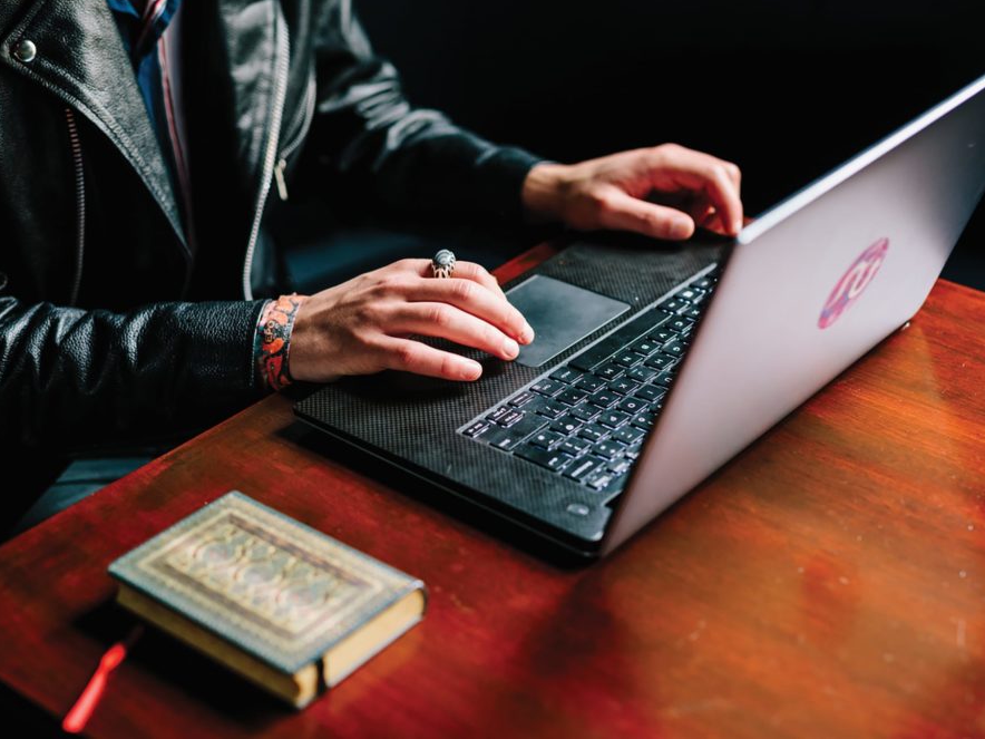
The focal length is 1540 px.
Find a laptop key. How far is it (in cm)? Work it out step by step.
Position in the image: (617, 340)
Edge pixels: (572, 366), (662, 312)
Span in the image = √((662 − 572)² + (366 − 312)²) = 105 px
Physical span ≈ 5.7 cm
Depth = focal length × physical span ÷ span in the image = 1540 × 5.7 ÷ 105 = 83.6 cm
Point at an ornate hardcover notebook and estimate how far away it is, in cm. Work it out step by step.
Position in the image: (269, 596)
Edge pixels: (114, 562), (408, 629)
Span in the image = √((408 − 114)² + (629 − 562)²) = 302 px
Physical span ≈ 12.4 cm
Depth = focal length × physical span ÷ span in the image = 1540 × 12.4 ÷ 302 = 63.2 cm
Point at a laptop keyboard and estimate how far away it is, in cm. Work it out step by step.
Position in the image: (600, 397)
Edge pixels: (524, 458), (713, 290)
Span in the image = √((713 − 524)² + (458 − 290)²) = 253 px
Physical span ≈ 12.7 cm
Depth = focal length × physical span ÷ span in the image = 1540 × 12.7 ÷ 253 = 77.3 cm
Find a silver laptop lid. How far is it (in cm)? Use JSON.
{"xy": [827, 280], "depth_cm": 69.4}
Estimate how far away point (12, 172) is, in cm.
91.3
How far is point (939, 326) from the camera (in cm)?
89.2
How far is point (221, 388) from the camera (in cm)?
82.9
